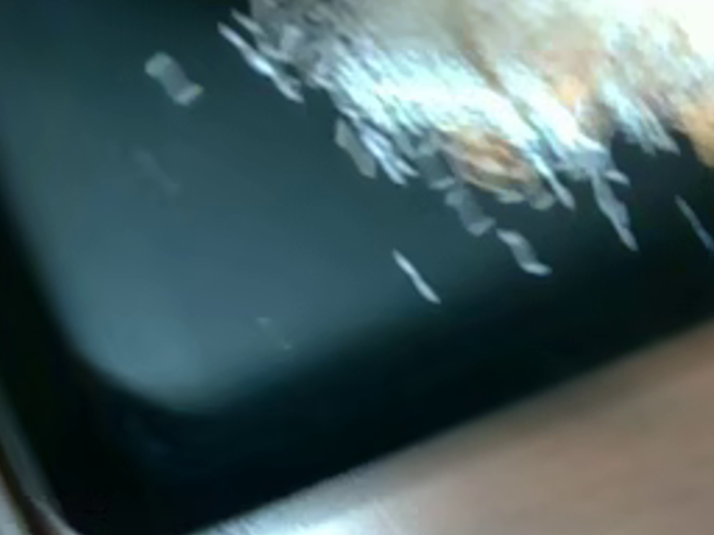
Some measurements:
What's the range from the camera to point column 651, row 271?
24.0 centimeters
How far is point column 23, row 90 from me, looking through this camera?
21.6 centimeters
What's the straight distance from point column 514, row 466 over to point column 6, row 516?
13.4 centimeters
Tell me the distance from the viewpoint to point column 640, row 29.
23.0 centimeters
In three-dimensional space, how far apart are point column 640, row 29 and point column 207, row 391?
14.0 centimeters
